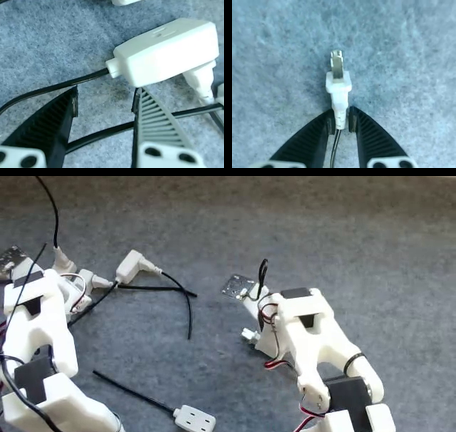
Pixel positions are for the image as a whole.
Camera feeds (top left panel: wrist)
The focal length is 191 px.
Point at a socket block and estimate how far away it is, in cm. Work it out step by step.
Pixel: (169, 52)
Edge pixels: (110, 75), (215, 30)
Apparent size = √((215 - 110)² + (75 - 30)²) = 114 px
Actual size ≈ 5.6 cm
Distance = focal length · actual size / apparent size = 191 · 5.6 / 114 = 9.4 cm
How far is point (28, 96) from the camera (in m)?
0.12
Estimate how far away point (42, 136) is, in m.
0.09
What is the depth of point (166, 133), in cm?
8.6
